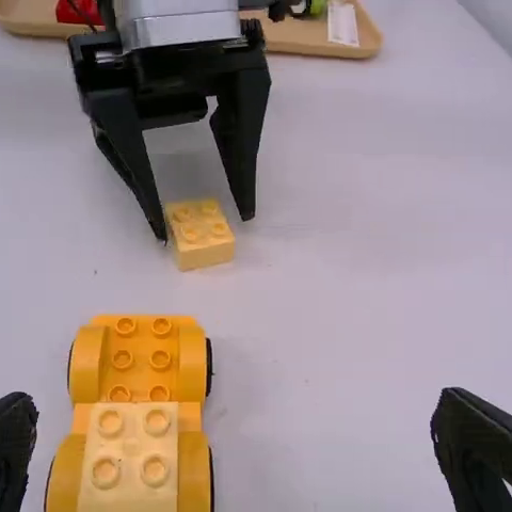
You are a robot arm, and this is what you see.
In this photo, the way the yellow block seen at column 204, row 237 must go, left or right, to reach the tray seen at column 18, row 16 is left.
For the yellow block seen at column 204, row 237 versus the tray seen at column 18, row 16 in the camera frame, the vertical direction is down.
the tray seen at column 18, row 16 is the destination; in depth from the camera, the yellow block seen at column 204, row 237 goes farther
